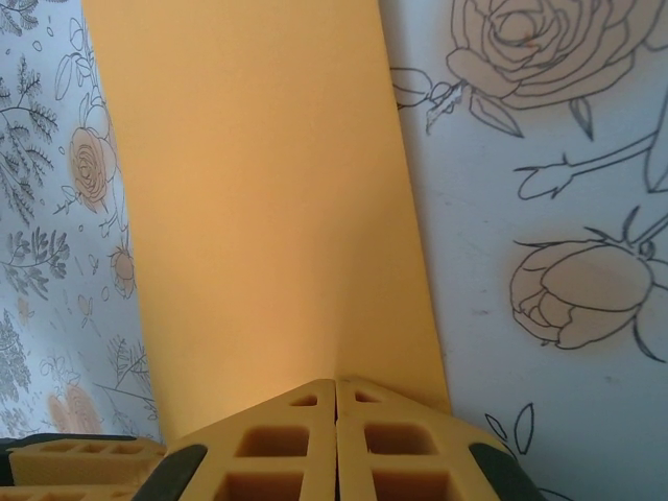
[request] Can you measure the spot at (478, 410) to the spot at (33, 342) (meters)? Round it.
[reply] 0.26
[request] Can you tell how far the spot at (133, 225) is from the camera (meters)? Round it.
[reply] 0.13
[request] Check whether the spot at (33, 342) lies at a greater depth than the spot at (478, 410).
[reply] Yep.
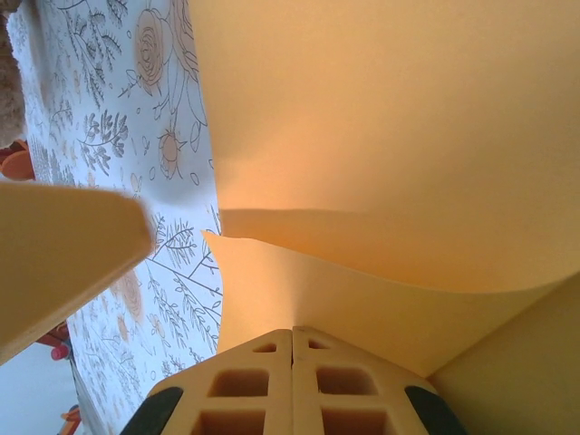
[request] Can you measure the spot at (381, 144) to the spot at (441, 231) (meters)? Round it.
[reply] 0.02
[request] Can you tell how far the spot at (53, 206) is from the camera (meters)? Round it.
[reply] 0.07
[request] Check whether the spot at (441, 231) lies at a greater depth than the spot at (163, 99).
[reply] Nope.
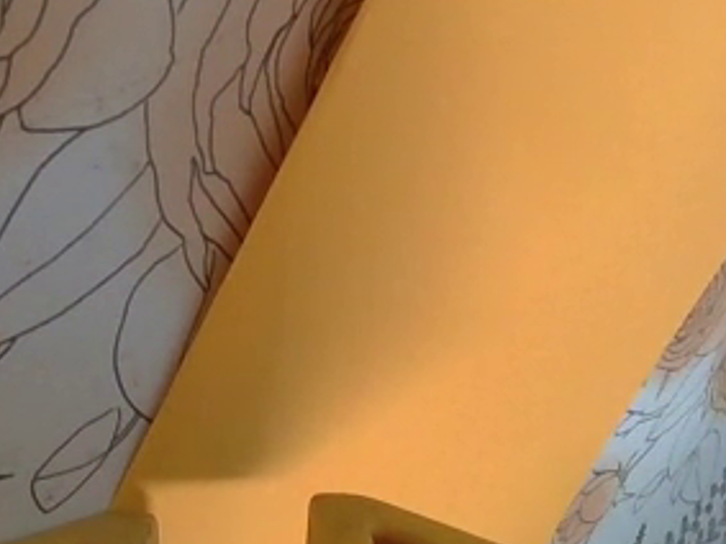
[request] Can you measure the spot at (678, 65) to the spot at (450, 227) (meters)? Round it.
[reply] 0.04
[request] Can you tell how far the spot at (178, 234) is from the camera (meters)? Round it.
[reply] 0.08
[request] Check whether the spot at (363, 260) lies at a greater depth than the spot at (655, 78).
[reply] Nope.
